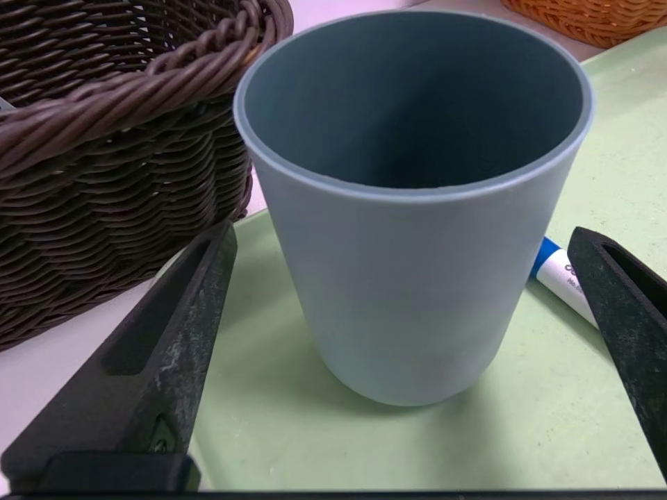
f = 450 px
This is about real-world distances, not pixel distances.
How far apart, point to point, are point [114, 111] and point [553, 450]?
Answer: 165 mm.
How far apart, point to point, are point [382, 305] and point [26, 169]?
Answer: 97 mm.
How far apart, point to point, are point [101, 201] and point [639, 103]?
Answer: 284 mm.
